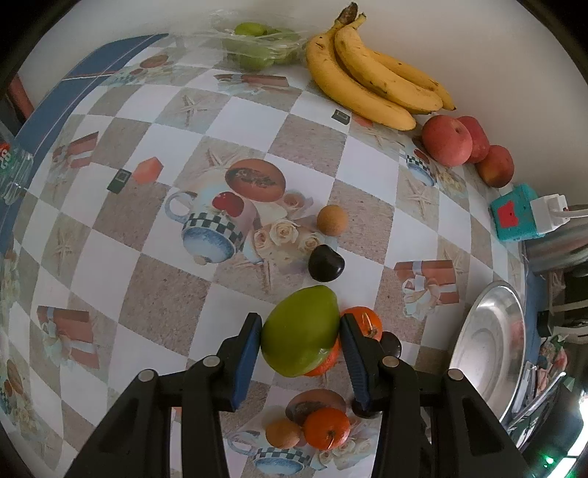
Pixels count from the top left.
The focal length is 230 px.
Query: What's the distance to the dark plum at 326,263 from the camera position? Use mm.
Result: Looks like 164 mm.
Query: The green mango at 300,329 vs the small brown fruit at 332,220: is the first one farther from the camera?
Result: no
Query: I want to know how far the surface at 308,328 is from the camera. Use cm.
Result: Maybe 10.5 cm.
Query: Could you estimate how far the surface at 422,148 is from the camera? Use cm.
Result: It's 25.0 cm away.
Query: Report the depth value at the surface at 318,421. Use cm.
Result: Estimated at 13.6 cm.
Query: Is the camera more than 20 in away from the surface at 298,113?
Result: no
